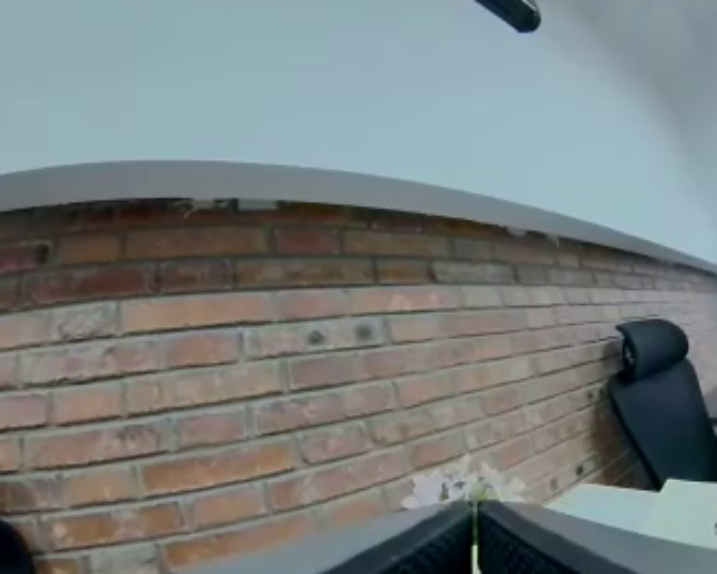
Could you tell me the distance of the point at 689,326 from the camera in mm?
1082

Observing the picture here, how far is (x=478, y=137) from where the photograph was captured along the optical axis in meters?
0.686

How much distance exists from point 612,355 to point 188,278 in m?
1.103

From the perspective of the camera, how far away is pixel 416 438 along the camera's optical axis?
0.561 meters

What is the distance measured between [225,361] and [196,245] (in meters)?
0.199

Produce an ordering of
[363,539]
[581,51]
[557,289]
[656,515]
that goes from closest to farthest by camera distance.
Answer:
[363,539], [656,515], [557,289], [581,51]

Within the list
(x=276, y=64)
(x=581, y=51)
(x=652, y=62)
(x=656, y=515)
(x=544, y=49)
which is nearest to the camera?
(x=656, y=515)

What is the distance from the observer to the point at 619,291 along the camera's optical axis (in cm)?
92.5

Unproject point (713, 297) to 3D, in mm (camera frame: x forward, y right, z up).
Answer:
(1352, 2240, 31)

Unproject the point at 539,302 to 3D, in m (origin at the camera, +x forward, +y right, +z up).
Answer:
(0.769, 0.462, -0.030)

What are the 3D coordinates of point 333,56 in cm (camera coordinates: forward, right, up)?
(62.6, -7.3, 45.1)

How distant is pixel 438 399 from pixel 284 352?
0.969ft

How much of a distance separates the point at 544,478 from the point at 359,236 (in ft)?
2.241

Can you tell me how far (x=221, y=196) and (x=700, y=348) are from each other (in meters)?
2.016

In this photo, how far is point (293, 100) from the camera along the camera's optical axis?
1.827ft

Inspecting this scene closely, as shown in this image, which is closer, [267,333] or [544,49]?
[267,333]

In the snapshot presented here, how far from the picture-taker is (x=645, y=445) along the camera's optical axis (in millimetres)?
562

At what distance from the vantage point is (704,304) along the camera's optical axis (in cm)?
125.3

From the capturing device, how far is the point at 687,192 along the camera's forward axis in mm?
1293

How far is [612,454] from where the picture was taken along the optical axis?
67.8 centimetres

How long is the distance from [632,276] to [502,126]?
2.672 ft

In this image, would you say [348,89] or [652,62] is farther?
[652,62]

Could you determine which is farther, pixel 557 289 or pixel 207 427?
pixel 557 289
